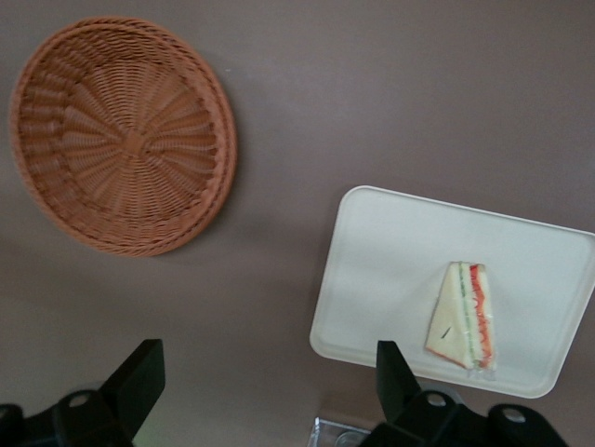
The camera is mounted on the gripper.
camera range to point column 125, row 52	18.0 inches.
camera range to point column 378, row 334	21.4 inches.
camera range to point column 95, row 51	17.8 inches.
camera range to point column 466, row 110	18.7 inches.
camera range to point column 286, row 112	19.2 inches.
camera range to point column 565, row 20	17.7 inches.
